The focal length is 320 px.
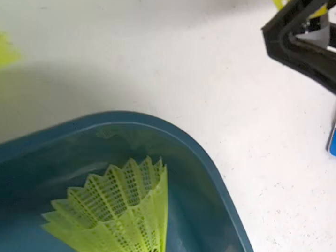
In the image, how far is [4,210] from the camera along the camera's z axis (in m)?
0.190

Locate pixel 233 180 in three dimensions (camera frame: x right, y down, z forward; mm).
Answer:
(49, 38, 234)

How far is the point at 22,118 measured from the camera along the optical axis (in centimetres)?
20.2

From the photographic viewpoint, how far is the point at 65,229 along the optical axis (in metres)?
0.163

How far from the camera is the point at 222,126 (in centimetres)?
23.8

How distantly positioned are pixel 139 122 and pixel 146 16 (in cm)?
10.3

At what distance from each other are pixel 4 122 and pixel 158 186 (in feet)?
0.296

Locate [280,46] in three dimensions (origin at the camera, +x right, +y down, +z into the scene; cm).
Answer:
(5.8, -3.8, 16.0)

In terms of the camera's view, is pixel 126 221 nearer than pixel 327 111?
Yes

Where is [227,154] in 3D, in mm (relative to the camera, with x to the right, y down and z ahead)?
(45, 20, 235)

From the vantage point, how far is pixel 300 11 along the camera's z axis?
0.456 ft

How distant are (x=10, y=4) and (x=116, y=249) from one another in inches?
5.35

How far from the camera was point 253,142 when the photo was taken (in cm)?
24.5

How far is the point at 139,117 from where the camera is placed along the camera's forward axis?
0.503 feet

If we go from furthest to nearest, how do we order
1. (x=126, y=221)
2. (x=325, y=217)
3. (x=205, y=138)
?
(x=325, y=217) → (x=205, y=138) → (x=126, y=221)

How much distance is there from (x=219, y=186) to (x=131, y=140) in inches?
1.98

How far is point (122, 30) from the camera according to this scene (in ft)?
0.741

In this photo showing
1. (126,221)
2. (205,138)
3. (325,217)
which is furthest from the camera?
(325,217)

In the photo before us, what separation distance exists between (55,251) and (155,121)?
9.6 cm

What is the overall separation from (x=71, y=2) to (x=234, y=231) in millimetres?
157

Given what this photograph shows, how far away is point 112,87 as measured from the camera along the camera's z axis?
218 mm

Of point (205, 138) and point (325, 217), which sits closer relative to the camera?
point (205, 138)

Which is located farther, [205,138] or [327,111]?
[327,111]
